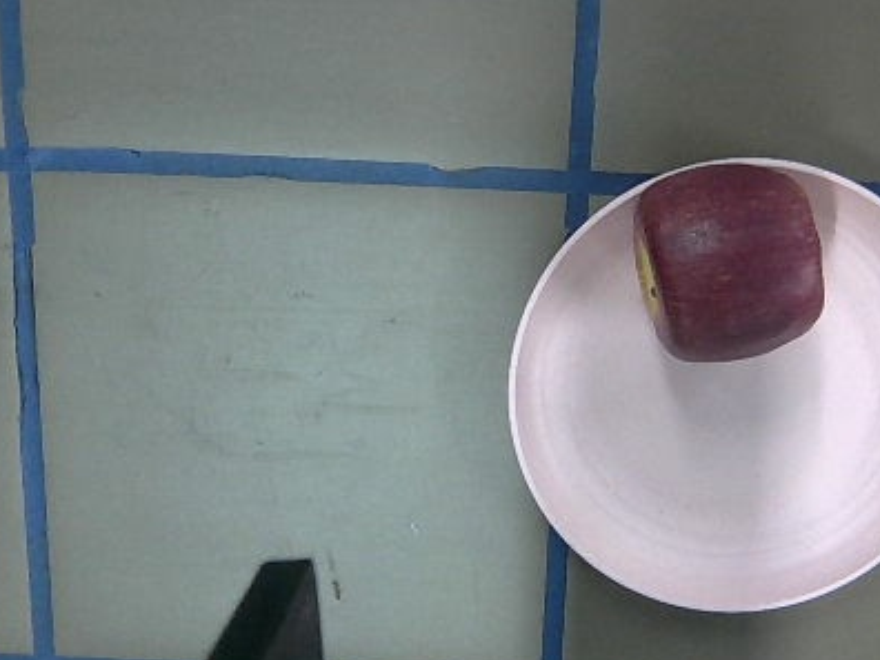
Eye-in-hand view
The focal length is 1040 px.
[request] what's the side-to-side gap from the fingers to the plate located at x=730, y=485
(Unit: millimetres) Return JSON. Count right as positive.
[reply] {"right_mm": 62}
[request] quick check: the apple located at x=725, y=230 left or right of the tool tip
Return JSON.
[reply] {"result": "right"}
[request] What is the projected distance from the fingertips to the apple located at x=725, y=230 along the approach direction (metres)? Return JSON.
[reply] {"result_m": 0.229}
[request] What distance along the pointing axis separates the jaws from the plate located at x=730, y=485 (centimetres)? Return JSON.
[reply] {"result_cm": 30.2}
